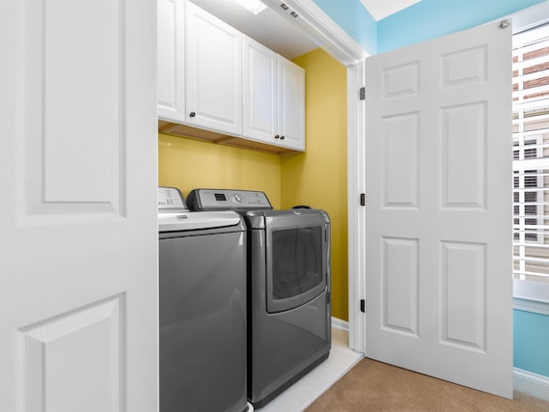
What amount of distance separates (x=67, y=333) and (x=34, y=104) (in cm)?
43

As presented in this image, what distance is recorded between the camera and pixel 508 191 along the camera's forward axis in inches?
65.2

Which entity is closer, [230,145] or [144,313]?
[144,313]

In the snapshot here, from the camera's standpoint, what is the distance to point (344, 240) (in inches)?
102

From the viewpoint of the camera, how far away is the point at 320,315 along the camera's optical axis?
1.94 m

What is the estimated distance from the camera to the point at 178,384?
114 centimetres

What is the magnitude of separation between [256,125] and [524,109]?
1.68 m

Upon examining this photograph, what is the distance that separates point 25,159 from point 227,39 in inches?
74.2

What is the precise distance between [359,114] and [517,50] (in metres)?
0.94

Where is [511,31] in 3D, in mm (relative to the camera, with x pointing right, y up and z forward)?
(1289, 951, 1649)

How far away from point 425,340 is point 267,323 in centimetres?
106

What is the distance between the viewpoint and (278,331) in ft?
5.26

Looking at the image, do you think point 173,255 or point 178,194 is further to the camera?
point 178,194

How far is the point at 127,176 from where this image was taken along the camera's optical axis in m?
0.68

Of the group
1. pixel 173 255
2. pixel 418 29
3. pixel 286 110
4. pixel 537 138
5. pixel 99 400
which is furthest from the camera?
pixel 286 110

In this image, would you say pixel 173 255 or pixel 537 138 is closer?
pixel 173 255

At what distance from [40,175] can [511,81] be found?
2.16m

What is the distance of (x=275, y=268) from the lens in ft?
5.22

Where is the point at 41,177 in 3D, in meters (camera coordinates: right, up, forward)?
(-0.43, 0.05, 0.52)

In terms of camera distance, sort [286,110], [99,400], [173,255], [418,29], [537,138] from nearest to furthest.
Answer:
[99,400] < [173,255] < [537,138] < [418,29] < [286,110]

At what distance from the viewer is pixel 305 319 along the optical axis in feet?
5.89

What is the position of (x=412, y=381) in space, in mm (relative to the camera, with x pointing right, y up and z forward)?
(833, -1065, 1813)

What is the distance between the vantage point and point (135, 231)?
2.30ft
